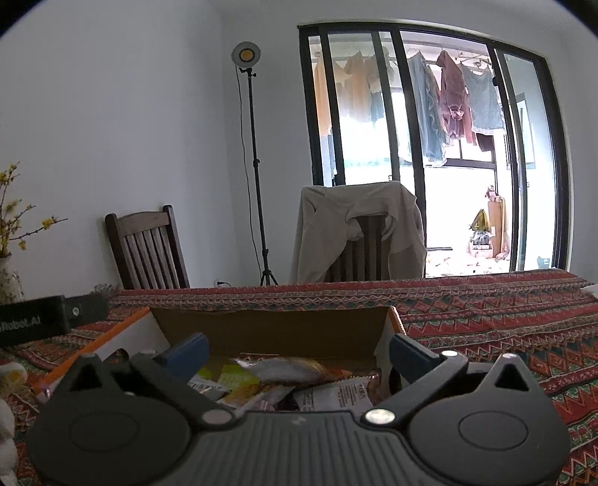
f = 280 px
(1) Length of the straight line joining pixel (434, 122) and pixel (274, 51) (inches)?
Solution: 59 inches
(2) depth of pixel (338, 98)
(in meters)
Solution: 1.73 meters
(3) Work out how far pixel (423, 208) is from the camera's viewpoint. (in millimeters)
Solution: 1852 millimeters
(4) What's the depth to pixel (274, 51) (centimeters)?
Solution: 158 centimeters
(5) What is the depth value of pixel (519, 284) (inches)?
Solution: 18 inches
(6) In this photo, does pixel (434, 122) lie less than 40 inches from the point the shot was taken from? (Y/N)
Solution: N
